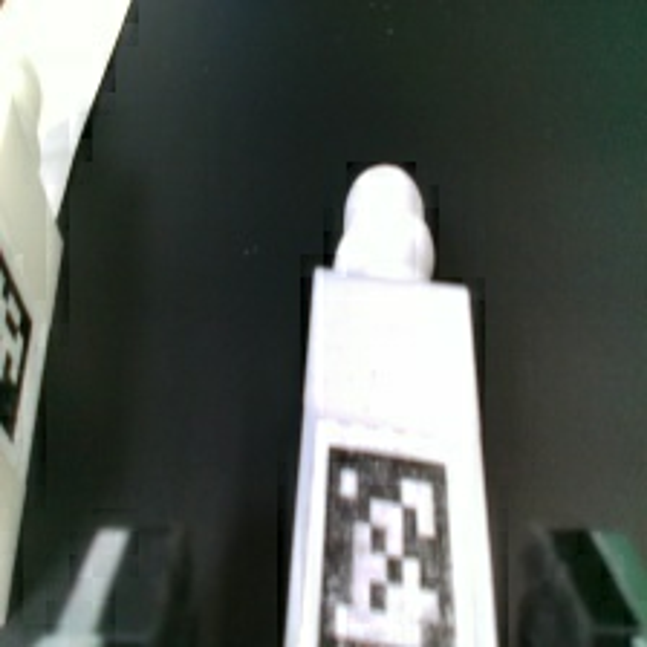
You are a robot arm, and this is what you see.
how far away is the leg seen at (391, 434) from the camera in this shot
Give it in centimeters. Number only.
7.5
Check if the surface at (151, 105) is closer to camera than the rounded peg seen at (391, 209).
No
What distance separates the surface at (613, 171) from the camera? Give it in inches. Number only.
5.9
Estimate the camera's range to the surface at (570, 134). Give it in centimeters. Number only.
15.7
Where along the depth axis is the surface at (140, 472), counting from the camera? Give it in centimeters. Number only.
10.7
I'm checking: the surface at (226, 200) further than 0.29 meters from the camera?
No
